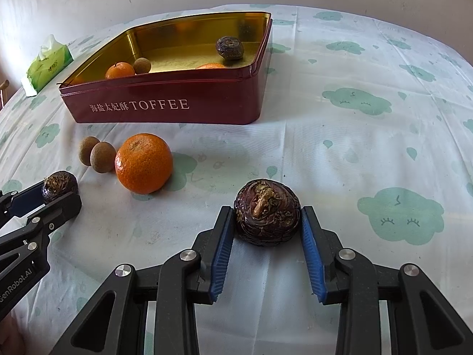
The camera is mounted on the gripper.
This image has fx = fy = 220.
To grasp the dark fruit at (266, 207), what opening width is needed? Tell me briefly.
Measured across, the dark fruit at (266, 207) comes to 3.4 cm.
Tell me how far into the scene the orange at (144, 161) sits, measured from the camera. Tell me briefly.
The distance from the camera to the orange at (144, 161) is 12.2 cm.
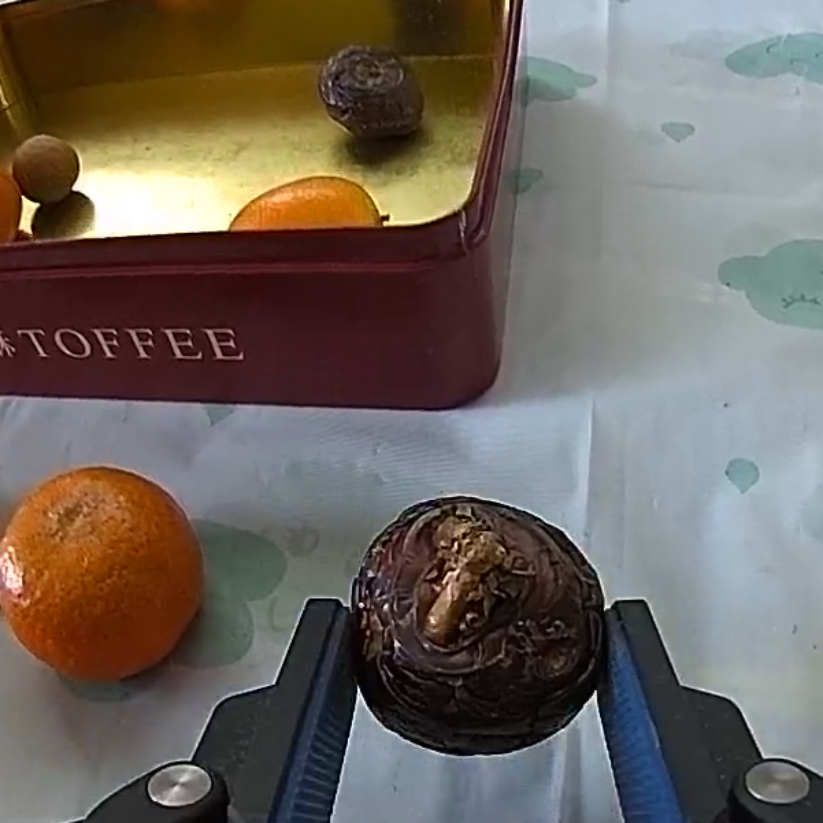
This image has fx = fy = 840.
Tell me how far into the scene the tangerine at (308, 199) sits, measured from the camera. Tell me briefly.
The distance from the camera to the tangerine at (308, 199) is 19.9 cm.
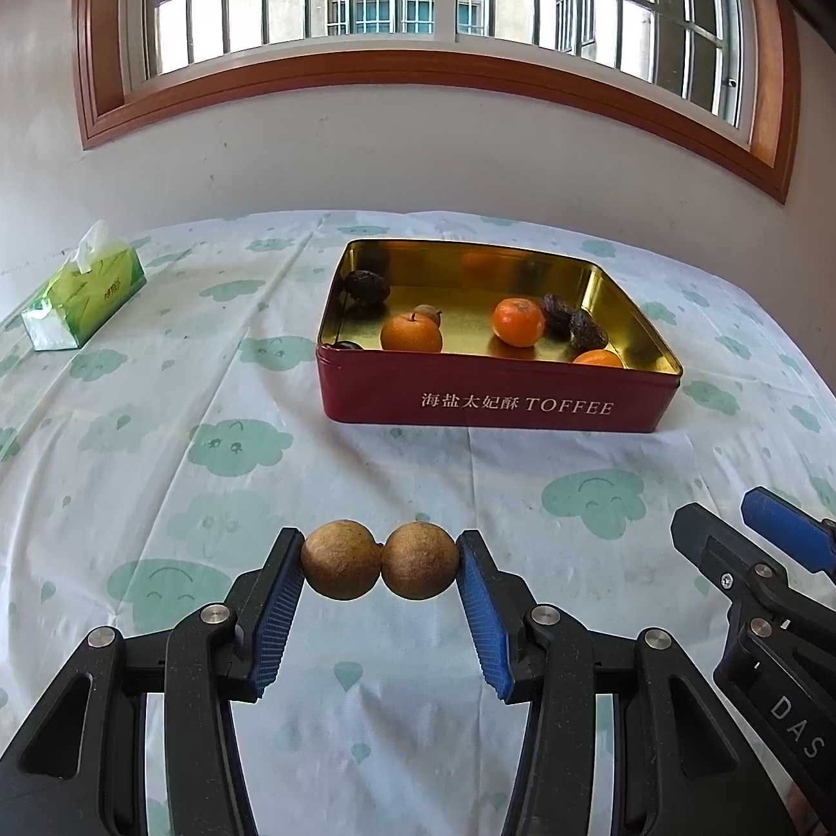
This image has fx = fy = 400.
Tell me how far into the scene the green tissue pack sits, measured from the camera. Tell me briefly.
The distance from the camera to the green tissue pack is 32.4 cm.
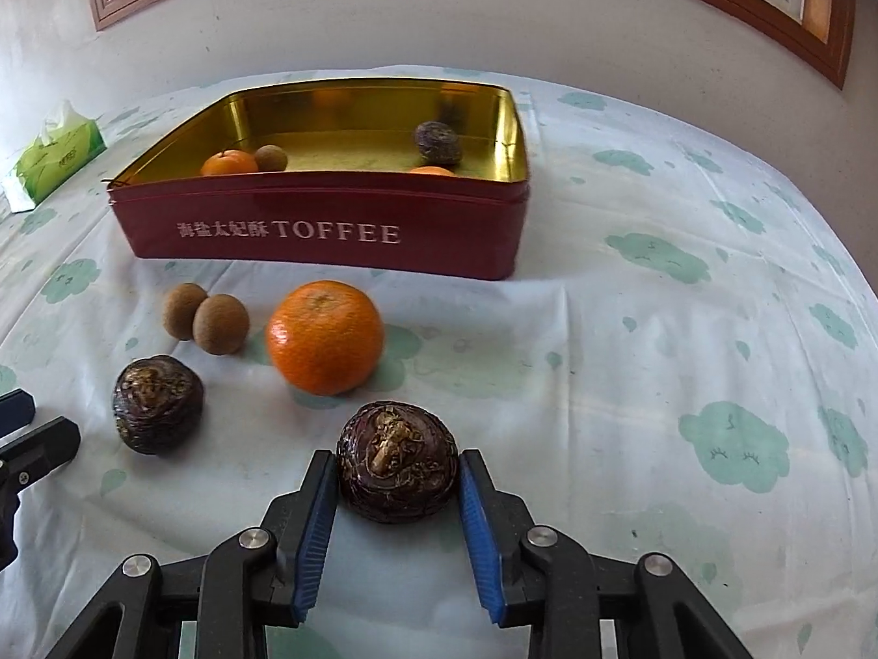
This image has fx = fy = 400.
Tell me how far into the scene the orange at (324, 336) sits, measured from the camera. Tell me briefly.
The distance from the camera to the orange at (324, 336) is 12.8 cm.
